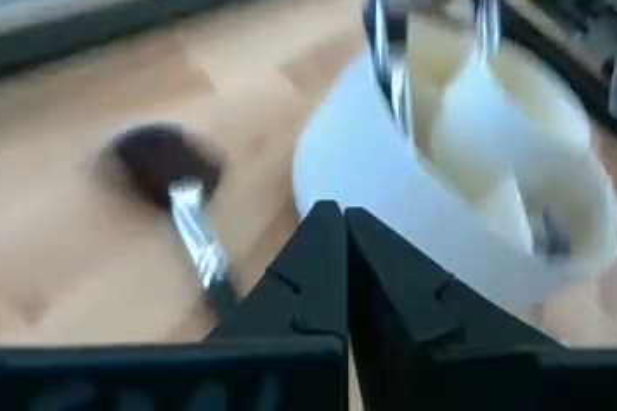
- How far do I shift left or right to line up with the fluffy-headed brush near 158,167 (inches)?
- left: 3.0 in
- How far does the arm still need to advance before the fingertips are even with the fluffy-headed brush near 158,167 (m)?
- 0.147 m
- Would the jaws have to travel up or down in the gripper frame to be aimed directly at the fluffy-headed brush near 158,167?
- down
